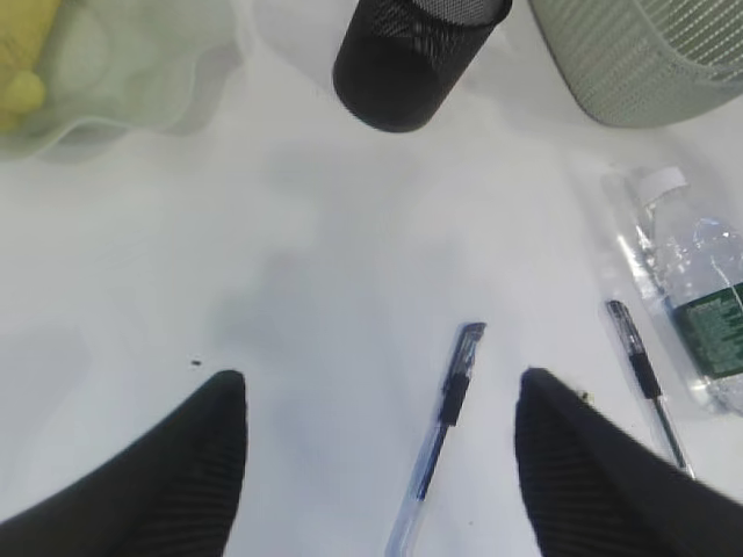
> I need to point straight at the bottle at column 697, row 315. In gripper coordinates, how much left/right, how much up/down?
Right by 0.213 metres, then down by 0.100 metres.
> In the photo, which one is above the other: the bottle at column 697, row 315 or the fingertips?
The bottle at column 697, row 315.
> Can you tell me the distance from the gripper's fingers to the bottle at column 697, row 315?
0.341 metres.
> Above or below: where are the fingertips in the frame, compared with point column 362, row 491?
Above.
